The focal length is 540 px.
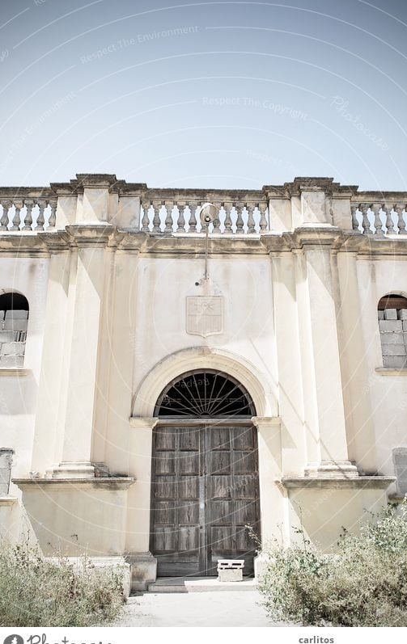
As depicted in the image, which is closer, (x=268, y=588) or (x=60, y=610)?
(x=60, y=610)

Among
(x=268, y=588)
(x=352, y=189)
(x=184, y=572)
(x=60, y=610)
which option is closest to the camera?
(x=60, y=610)

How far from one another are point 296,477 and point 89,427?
369 cm

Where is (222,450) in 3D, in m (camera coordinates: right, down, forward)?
(0.36, 2.38, 9.91)

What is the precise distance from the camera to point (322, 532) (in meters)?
8.75

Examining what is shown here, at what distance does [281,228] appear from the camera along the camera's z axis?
435 inches

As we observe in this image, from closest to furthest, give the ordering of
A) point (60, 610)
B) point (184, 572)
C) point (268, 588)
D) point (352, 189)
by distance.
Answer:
point (60, 610) → point (268, 588) → point (184, 572) → point (352, 189)

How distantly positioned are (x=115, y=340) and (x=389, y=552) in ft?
19.2

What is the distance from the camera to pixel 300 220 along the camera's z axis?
10.9 metres

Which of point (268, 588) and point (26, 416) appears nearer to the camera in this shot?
point (268, 588)

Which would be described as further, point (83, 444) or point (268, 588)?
point (83, 444)

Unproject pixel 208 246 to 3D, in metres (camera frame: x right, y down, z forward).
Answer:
(0.10, -1.52, 10.82)

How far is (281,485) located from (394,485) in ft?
6.79

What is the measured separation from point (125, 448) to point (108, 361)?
5.32 ft

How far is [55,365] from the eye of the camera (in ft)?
32.8

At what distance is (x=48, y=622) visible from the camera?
18.8ft

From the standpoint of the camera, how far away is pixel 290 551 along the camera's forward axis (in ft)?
25.7

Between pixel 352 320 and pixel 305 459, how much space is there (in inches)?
112

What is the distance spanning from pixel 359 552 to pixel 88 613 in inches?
140

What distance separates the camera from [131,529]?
9.13m

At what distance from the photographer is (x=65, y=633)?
5609 mm

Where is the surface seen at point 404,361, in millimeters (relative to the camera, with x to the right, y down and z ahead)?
(3891, 765, 10362)

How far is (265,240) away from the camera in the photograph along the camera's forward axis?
1078 centimetres
